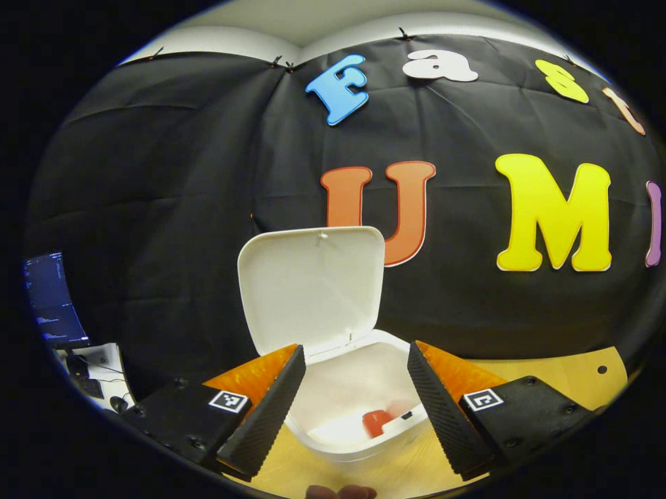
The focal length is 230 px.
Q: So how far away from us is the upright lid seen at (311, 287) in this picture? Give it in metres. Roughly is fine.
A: 0.25
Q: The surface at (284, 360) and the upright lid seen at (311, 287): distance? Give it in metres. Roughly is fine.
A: 0.13
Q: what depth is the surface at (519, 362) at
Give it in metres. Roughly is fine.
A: 0.37
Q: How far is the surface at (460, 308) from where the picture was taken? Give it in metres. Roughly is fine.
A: 0.43
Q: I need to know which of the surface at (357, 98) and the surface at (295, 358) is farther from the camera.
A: surface at (357, 98)
